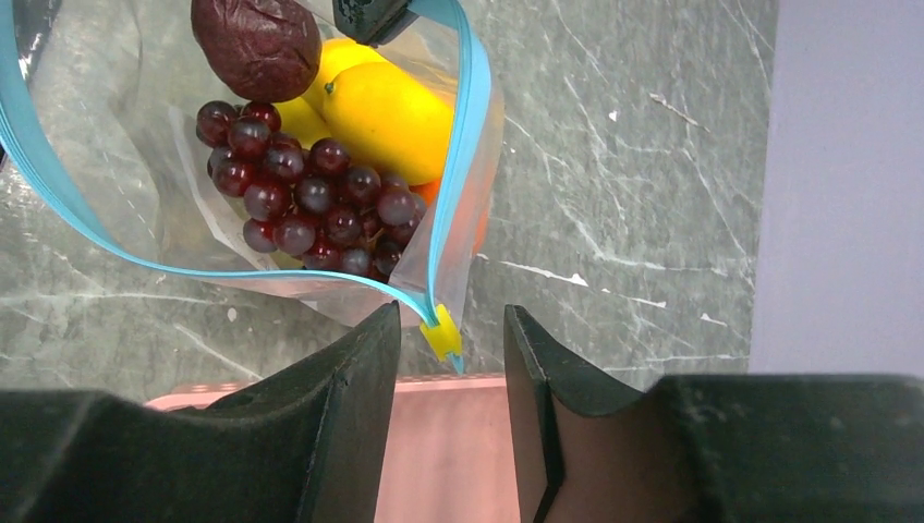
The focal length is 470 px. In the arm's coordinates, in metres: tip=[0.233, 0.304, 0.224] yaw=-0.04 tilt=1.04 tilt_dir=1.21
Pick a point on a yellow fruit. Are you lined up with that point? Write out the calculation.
Yellow fruit: pixel (389, 119)
Spot straight below the gripper: (452, 318)
Gap right in the picture ≈ 0.011 m (measured in the arm's xy plane; from this camera angle, the point appears left of the landing spot)
Gap up in the picture ≈ 0.103 m
Picture right, in the arm's axes = (cos(yaw), sin(yaw)) = (cos(-0.04), sin(-0.04)) = (0.999, -0.040)
Picture up, in the arm's axes = (-sin(yaw), cos(yaw)) = (0.040, 0.999)
Move = gap right * picture right + gap up * picture up = 0.011 * (0.999, -0.040) + 0.103 * (0.040, 0.999) = (0.015, 0.102) m
Target = tip + move = (0.233, 0.304) + (0.015, 0.102) = (0.248, 0.406) m
Distance to move = sqrt(0.015^2 + 0.102^2) = 0.103 m
Lined up (within 0.02 m)? 0.103 >= 0.02, so no
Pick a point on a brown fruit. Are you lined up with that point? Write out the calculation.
Brown fruit: pixel (258, 37)
Spot straight below the gripper: (452, 318)
Gap right in the picture ≈ -0.055 m
Gap up in the picture ≈ 0.124 m
Picture right, in the arm's axes = (cos(yaw), sin(yaw)) = (cos(-0.04), sin(-0.04)) = (0.999, -0.040)
Picture up, in the arm's axes = (-sin(yaw), cos(yaw)) = (0.040, 0.999)
Move = gap right * picture right + gap up * picture up = -0.055 * (0.999, -0.040) + 0.124 * (0.040, 0.999) = (-0.050, 0.126) m
Target = tip + move = (0.233, 0.304) + (-0.050, 0.126) = (0.183, 0.430) m
Distance to move = sqrt((-0.050)^2 + 0.126^2) = 0.136 m
Lined up (within 0.02 m)? 0.136 >= 0.02, so no
